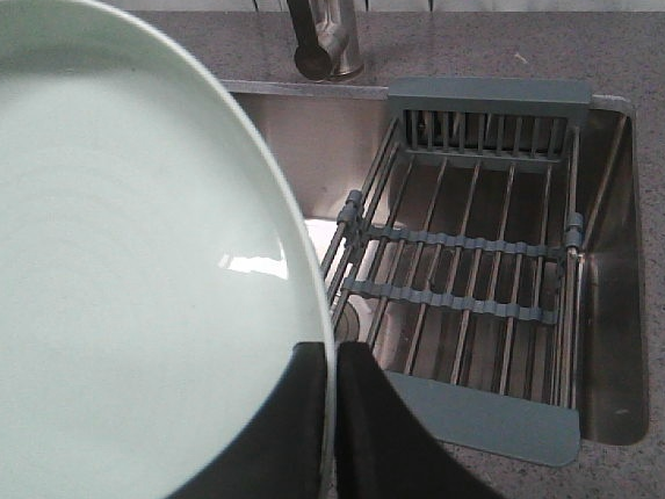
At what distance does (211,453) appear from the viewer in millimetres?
156

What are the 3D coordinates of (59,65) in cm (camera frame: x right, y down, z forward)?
(-8.4, -5.6, 17.7)

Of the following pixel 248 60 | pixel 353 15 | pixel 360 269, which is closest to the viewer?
pixel 360 269

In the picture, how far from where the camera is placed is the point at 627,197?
0.457m

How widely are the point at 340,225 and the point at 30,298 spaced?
12.96 inches

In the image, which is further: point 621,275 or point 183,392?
point 621,275

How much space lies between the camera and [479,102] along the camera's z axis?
55.7 centimetres

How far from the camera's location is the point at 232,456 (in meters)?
0.076

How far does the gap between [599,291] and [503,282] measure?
88 millimetres

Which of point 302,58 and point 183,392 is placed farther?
point 302,58

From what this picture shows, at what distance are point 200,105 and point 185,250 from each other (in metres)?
0.042

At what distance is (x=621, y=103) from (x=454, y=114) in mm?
153

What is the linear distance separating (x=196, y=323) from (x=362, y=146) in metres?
0.511

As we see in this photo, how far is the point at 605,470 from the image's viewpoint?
305 millimetres

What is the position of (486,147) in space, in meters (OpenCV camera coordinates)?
(0.162, -0.107, 0.603)

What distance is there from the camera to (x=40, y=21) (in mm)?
166

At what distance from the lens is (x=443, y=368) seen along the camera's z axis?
45.8 centimetres

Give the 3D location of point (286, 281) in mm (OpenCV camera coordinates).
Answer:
(-13, 9, 159)

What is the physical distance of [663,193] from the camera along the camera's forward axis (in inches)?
17.06

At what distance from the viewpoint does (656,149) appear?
466 millimetres

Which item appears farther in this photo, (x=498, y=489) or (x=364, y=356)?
(x=498, y=489)

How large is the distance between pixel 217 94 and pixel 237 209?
0.033 metres

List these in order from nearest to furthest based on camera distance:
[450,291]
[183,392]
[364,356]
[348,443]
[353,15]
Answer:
[348,443] < [364,356] < [183,392] < [450,291] < [353,15]
